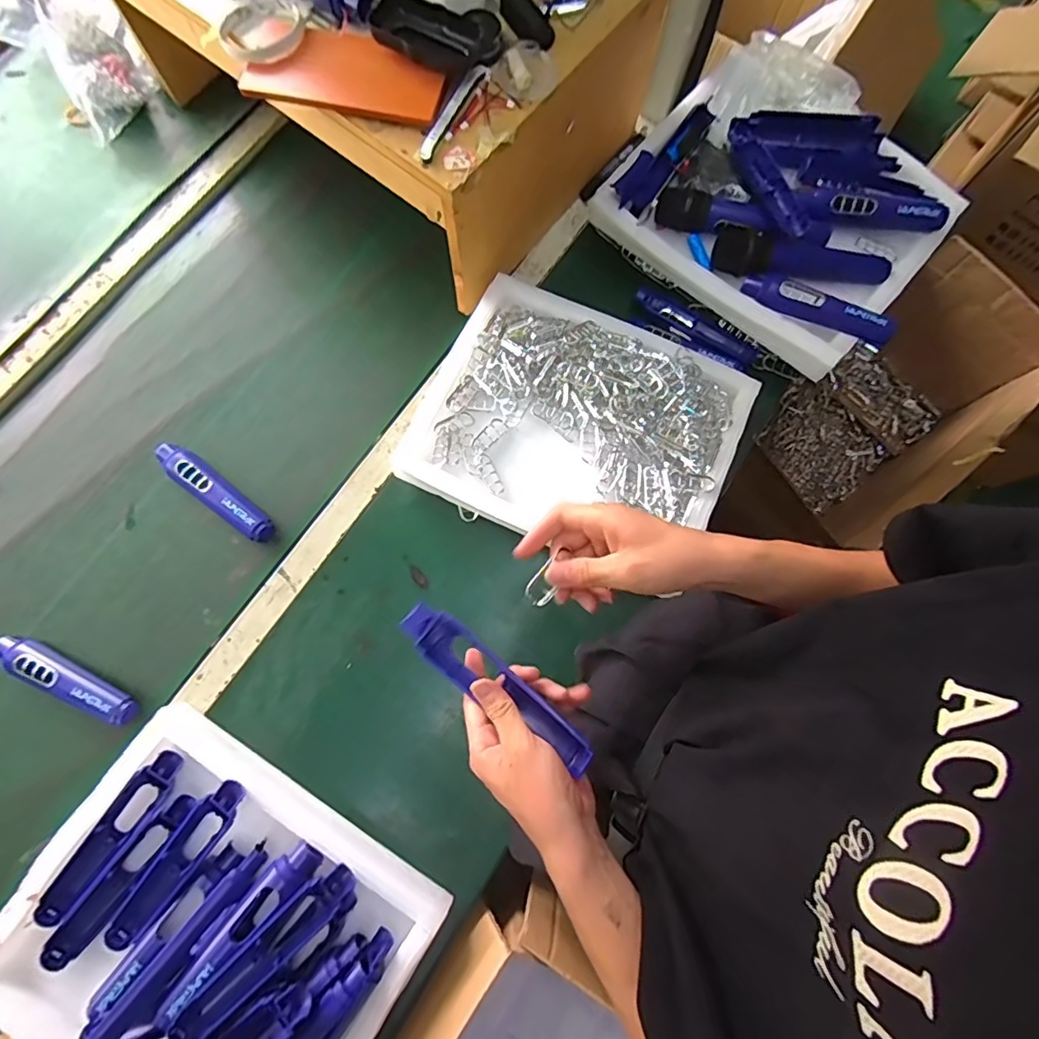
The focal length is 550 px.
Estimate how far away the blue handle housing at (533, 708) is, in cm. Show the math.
Edge pixels: (410, 612), (588, 769)
Physical span ~ 18.0 cm
Apparent span = sqrt((588 - 410)**2 + (769 - 612)**2) = 237 px
Distance = focal length * physical span / apparent span = 550 * 18.0 / 237 = 41.8 cm
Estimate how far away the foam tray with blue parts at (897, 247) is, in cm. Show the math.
Edge pixels: (669, 112), (887, 309)
Physical span ~ 35.9 cm
Apparent span = sqrt((887 - 669)**2 + (309 - 112)**2) = 294 px
Distance = focal length * physical span / apparent span = 550 * 35.9 / 294 = 67.2 cm
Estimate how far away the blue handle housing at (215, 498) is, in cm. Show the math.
Edge pixels: (157, 446), (273, 538)
Physical span ~ 17.3 cm
Apparent span = sqrt((273 - 157)**2 + (538 - 446)**2) = 148 px
Distance = focal length * physical span / apparent span = 550 * 17.3 / 148 = 64.3 cm
